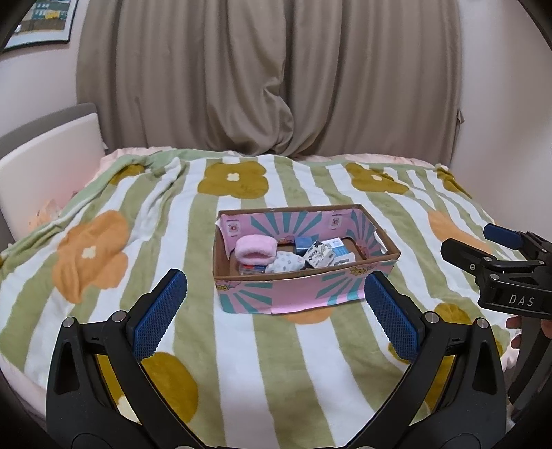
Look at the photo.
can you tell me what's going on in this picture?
an open box with a few small items in it sits on a bed with a striped, flowery cover, with black gripper parts in the foreground and closed curtains behind.
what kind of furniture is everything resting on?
a bed
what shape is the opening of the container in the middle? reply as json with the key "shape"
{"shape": "rectangular"}
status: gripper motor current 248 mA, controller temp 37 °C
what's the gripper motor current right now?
248 mA
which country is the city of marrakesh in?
morocco
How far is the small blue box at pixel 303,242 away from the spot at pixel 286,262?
About 78mm
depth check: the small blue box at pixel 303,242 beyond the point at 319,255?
Yep
